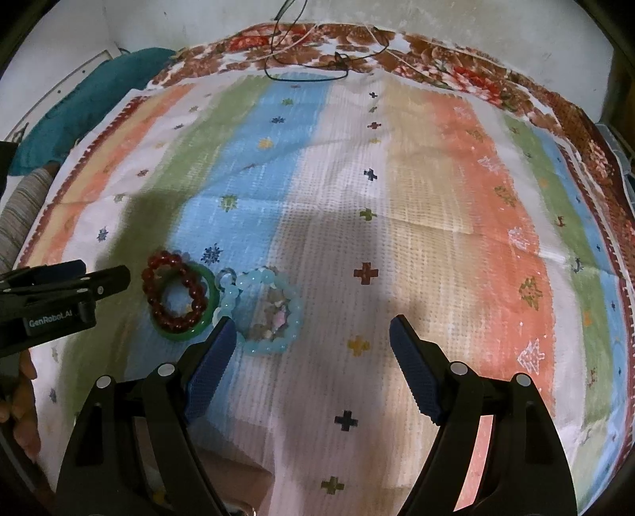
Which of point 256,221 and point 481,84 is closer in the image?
point 256,221

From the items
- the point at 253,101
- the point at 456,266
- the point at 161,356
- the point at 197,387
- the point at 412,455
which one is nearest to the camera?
the point at 197,387

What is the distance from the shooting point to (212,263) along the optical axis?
209 millimetres

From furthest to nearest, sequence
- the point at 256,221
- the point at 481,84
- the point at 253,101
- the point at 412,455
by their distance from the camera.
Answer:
the point at 481,84 → the point at 253,101 → the point at 256,221 → the point at 412,455

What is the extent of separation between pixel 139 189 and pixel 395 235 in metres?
0.329

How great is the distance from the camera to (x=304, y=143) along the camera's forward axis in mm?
286

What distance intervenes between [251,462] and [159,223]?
25.4cm

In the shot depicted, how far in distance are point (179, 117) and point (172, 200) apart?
0.240 meters

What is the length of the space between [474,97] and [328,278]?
0.573m

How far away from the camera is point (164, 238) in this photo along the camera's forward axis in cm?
22.5

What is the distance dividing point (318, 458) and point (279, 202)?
226 mm

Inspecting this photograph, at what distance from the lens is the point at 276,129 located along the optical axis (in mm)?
305

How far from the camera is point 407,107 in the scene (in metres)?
0.336

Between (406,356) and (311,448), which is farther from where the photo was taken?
(311,448)

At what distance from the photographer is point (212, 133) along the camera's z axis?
0.311 meters

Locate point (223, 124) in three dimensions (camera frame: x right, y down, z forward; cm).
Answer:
(-14.7, -21.1, 32.2)

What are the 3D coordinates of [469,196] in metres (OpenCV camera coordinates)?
(0.178, -0.074, 0.240)

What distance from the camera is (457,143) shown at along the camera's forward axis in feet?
0.968

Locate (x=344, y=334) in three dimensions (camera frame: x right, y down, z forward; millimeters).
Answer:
(20, 56, 174)

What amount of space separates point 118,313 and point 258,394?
16.4cm

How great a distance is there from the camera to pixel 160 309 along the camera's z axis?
18.2 centimetres

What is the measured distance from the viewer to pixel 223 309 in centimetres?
18.7
